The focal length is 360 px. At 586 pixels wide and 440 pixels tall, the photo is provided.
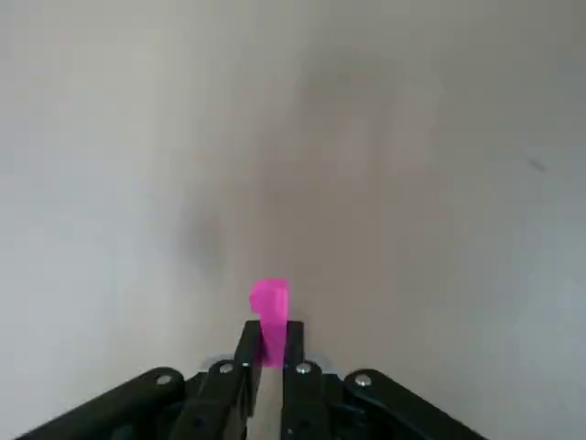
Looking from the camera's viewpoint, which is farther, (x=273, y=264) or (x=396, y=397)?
(x=273, y=264)

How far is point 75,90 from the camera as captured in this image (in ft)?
0.608

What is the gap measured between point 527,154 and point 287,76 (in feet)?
0.427

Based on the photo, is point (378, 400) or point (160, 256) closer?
point (378, 400)

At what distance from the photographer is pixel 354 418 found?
9.9 centimetres

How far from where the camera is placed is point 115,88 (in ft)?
0.606

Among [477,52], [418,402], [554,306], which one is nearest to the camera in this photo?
[418,402]

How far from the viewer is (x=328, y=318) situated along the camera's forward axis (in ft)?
0.667

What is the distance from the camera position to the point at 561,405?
208 mm

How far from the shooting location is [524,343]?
20.1 cm

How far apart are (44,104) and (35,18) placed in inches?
1.62

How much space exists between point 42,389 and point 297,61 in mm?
247

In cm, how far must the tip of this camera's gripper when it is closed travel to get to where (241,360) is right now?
4.1

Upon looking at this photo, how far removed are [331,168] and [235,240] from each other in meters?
0.066

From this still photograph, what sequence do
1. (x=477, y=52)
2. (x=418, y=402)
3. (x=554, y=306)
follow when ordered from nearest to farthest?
(x=418, y=402) < (x=477, y=52) < (x=554, y=306)

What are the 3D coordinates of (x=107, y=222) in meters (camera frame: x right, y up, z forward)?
(-0.105, 0.002, 0.198)

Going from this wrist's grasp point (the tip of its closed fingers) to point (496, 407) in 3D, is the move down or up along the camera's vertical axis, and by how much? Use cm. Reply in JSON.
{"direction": "down", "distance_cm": 5.8}

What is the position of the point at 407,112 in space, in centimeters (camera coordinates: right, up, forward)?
(5.8, 5.8, 18.1)

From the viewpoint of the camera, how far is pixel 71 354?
215 millimetres

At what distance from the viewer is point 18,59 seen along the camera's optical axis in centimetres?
18.4

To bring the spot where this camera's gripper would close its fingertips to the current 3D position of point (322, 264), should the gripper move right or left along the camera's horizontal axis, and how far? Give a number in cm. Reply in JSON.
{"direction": "right", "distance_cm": 2.4}

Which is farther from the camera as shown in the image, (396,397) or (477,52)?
(477,52)

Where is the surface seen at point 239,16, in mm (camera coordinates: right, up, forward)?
(-27, 104, 176)

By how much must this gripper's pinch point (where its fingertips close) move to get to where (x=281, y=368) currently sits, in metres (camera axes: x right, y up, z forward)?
(0.001, -0.034, 0.052)

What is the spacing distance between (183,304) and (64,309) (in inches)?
2.86

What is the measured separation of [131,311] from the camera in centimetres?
20.7

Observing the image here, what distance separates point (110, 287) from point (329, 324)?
12.9cm
